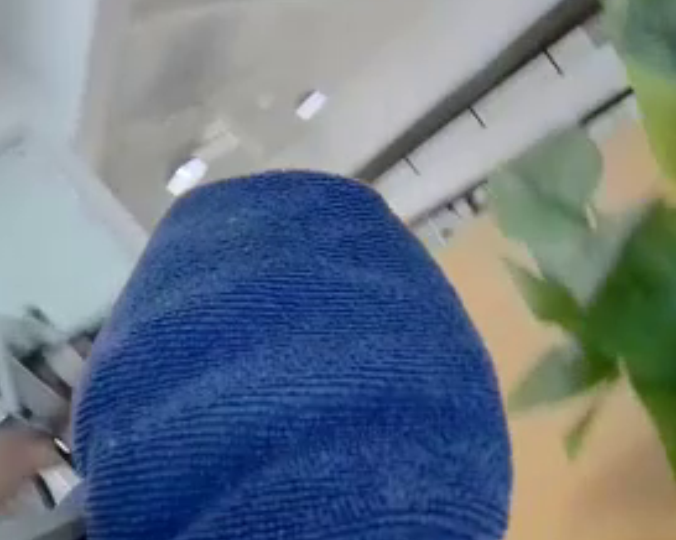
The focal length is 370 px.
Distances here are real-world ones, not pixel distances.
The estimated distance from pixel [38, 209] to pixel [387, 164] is 1.63 metres.
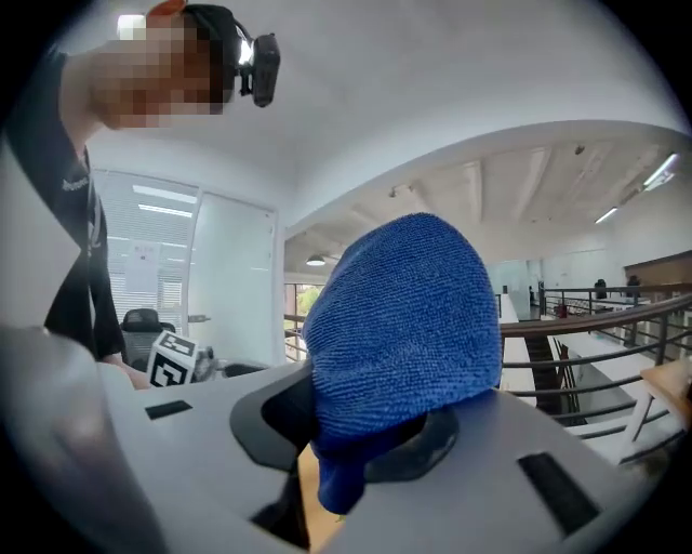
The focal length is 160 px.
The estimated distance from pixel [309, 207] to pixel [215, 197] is 1.08 metres.
